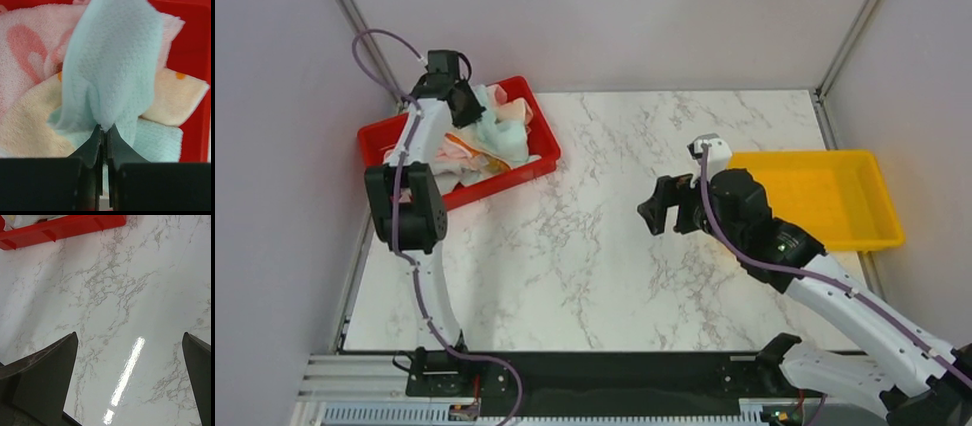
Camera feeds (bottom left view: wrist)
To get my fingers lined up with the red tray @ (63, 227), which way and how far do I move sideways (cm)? Left by 16.2 centimeters.
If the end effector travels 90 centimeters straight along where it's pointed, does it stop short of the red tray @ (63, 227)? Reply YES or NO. NO.
